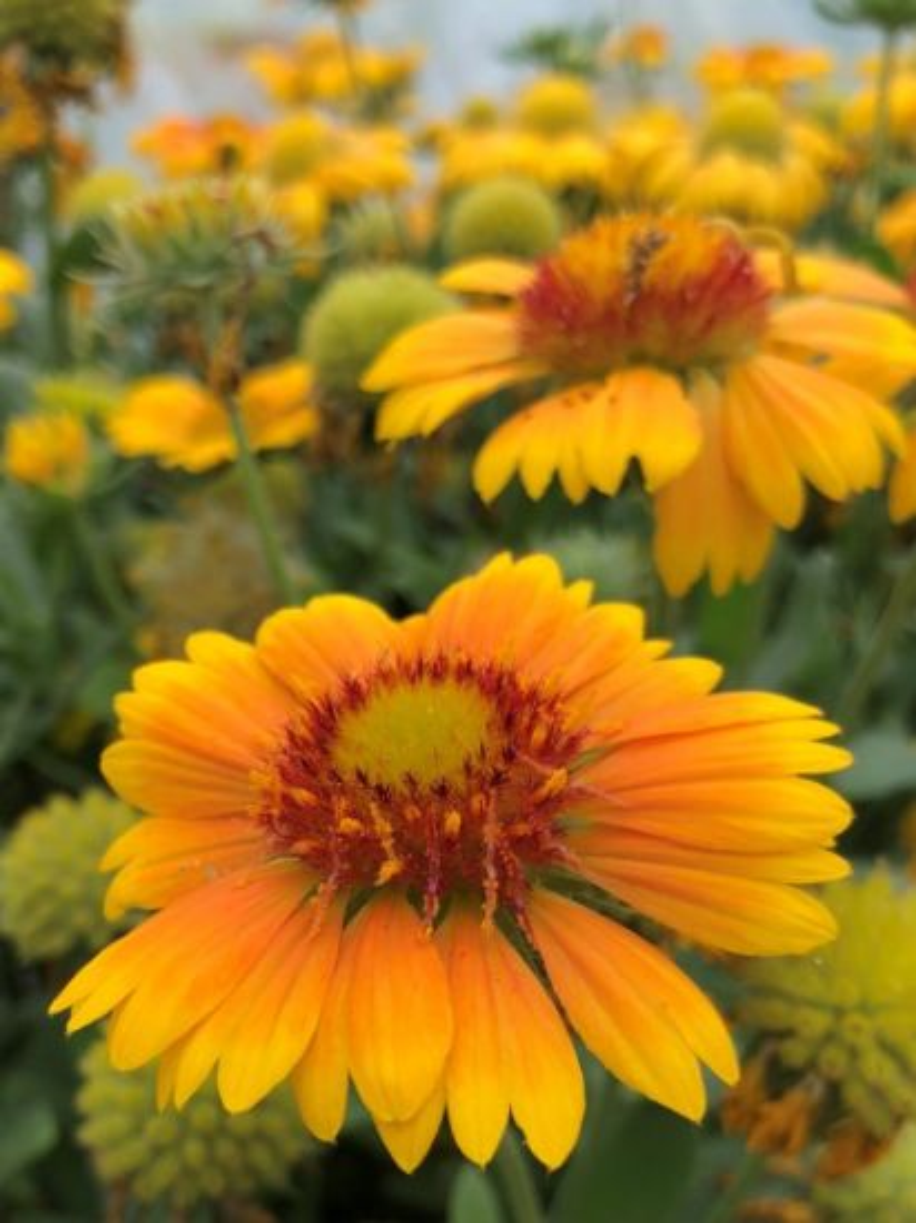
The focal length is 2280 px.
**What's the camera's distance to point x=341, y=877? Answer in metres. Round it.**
That's 0.22 m.

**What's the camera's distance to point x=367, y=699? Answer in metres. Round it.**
That's 0.23 m.

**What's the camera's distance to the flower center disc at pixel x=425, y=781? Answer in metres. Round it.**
That's 0.22 m.

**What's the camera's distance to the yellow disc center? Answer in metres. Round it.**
That's 0.23 m.

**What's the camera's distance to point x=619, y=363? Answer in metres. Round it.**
That's 0.28 m.

